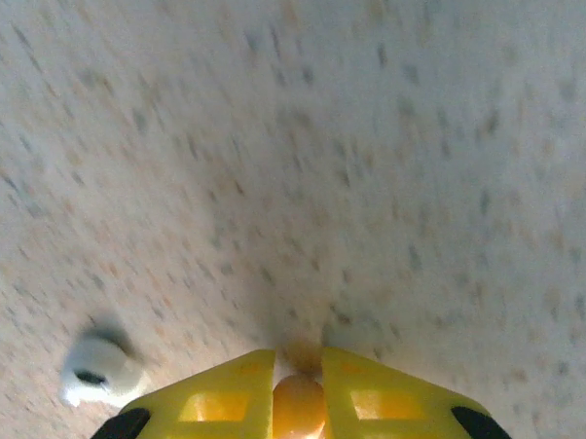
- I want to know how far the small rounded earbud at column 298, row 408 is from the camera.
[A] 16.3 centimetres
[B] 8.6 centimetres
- [B] 8.6 centimetres
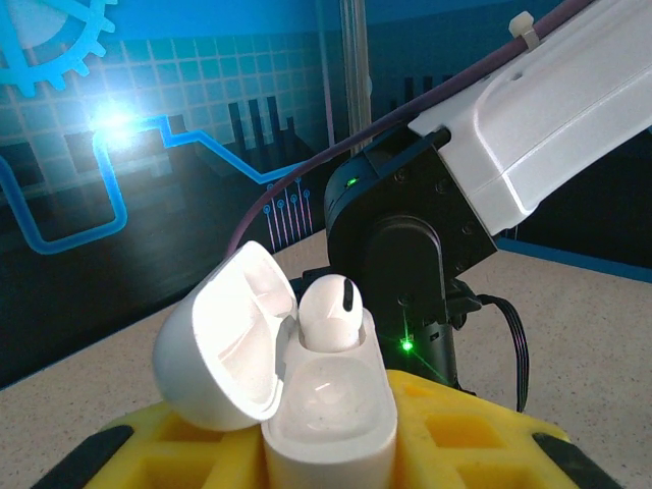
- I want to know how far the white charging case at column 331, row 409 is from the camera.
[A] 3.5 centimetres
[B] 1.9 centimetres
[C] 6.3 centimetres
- [C] 6.3 centimetres
